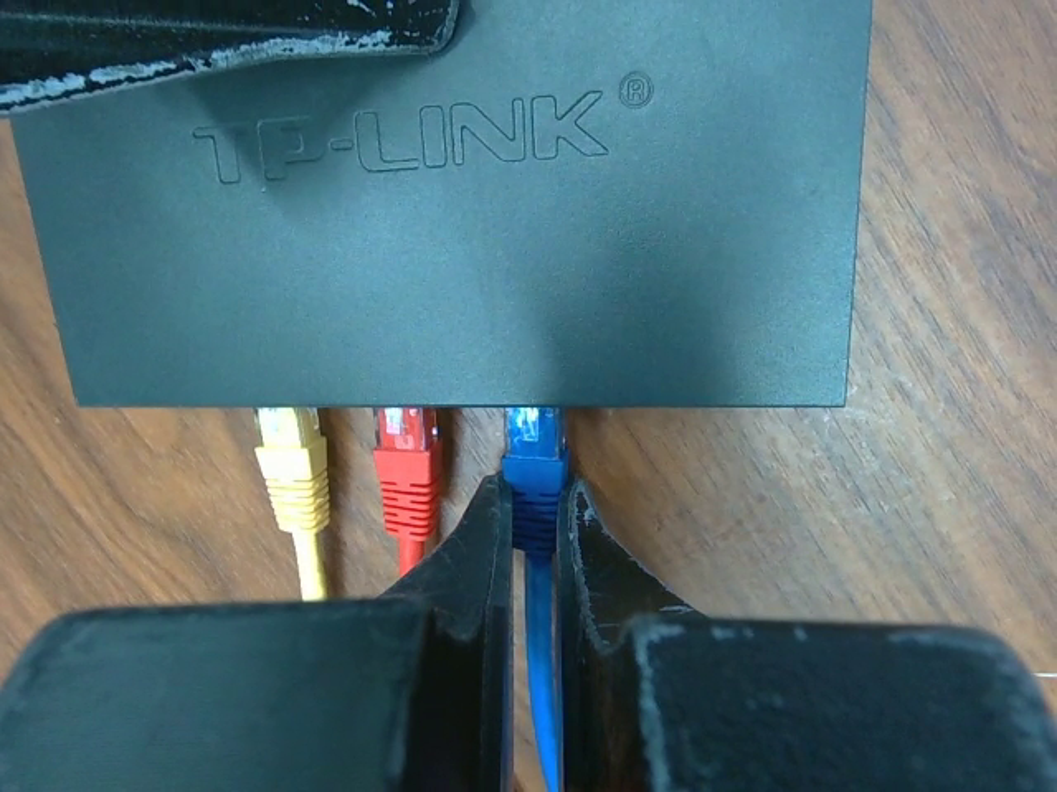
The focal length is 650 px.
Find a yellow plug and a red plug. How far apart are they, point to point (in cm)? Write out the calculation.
Yellow plug: at (291, 452), depth ≈ 14.4 cm
Red plug: at (408, 462), depth ≈ 14.0 cm
Offset in the image plane ≈ 2.7 cm
Depth offset = 14.4 - 14.0 = 0.4 cm
Distance = √(offset in the image plane² + depth offset²) = √(2.7² + 0.4²) = 2.7 cm
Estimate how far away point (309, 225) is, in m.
0.120
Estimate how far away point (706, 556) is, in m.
0.151
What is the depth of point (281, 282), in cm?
12.4
